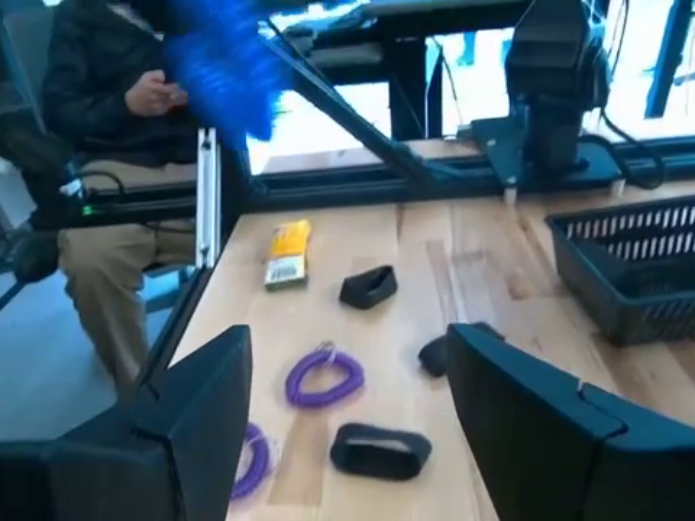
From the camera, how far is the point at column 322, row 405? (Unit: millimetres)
314 millimetres
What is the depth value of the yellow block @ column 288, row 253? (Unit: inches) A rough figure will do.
18 inches
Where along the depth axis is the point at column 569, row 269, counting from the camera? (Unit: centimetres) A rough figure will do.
37 centimetres
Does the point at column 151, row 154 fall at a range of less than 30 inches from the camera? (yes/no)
no
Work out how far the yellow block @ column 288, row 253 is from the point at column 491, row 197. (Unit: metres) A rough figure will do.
0.24 metres
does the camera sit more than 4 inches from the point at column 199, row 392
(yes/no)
no
